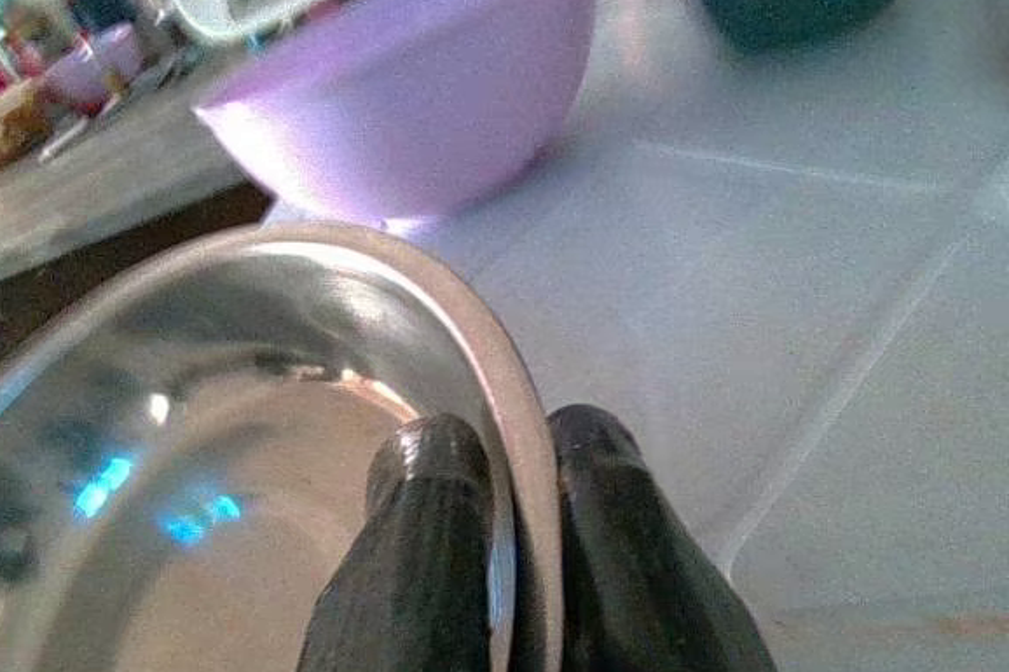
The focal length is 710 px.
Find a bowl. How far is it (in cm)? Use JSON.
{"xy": [409, 103], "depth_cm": 18.3}
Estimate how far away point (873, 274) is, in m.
0.141
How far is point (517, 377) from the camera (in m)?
0.089
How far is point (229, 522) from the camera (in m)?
0.156
